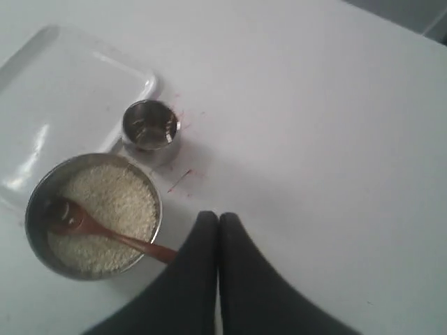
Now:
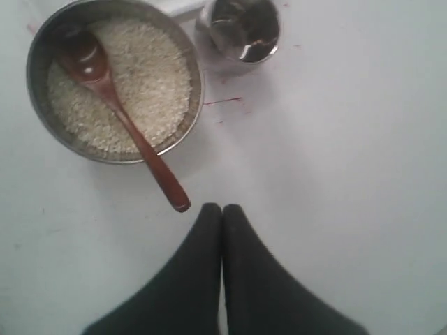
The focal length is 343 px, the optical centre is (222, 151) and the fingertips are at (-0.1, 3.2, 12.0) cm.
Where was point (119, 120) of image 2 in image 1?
[113, 240]
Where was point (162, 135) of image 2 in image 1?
[149, 230]
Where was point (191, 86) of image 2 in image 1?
[146, 185]
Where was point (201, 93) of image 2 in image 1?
[152, 183]
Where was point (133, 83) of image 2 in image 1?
[108, 210]
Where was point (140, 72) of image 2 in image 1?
[108, 200]
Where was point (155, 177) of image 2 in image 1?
[156, 258]
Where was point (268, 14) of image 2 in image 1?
[158, 107]
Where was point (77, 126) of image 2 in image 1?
[88, 264]
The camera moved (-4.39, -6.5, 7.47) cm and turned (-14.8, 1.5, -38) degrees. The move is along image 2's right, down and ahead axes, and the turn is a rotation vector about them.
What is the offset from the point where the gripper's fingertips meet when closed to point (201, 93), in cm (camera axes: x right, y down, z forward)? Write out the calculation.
Same point in image 1: (152, 183)
Lens distortion: small
Without the rotation = (152, 183) rotated by (14.8, -1.5, 38) degrees = (165, 45)
Parallax in y = 45 - 93 = -48 px
Pixels from centre = 45 - 151 = -106 px
Depth = (focal length · move down - pixels from centre · move ahead) / parallax = (343 · (-6.5) - (-106) · 7.47) / (-48) = (-2229.5 - (-791.82)) / (-48) = -1437.68 / (-48) = 30.0 cm
Right of the camera = (x - centre x) · depth / focal length = (201 - 222) · 30.0 / 343 = -1.8 cm
Down from the camera = (y - centre y) · depth / focal length = (93 - 151) · 30.0 / 343 = -5.1 cm
From the fingertips = (right, down, depth) - fingertips = (-1.8, -5.1, 30.0) - (-0.1, 3.2, 12.0) = (-1.7, -8.3, 18.0) cm
Would closing now pinch that exact spot? no
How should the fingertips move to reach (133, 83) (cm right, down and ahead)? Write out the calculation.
Same point in image 1: (108, 210)
Lens distortion: small
Without the rotation = (108, 210) rotated by (14.8, -1.5, 38) degrees = (113, 39)
Parallax in y = 39 - 83 = -44 px
Pixels from centre = 39 - 151 = -112 px
Depth = (focal length · move down - pixels from centre · move ahead) / parallax = (343 · (-6.5) - (-112) · 7.47) / (-44) = (-2229.5 - (-836.64)) / (-44) = -1392.86 / (-44) = 31.7 cm
Right of the camera = (x - centre x) · depth / focal length = (133 - 222) · 31.7 / 343 = -8.2 cm
Down from the camera = (y - centre y) · depth / focal length = (83 - 151) · 31.7 / 343 = -6.3 cm
From the fingertips = (right, down, depth) - fingertips = (-8.2, -6.3, 31.7) - (-0.1, 3.2, 12.0) = (-8.1, -9.5, 19.7) cm
Would closing now pinch that exact spot? no
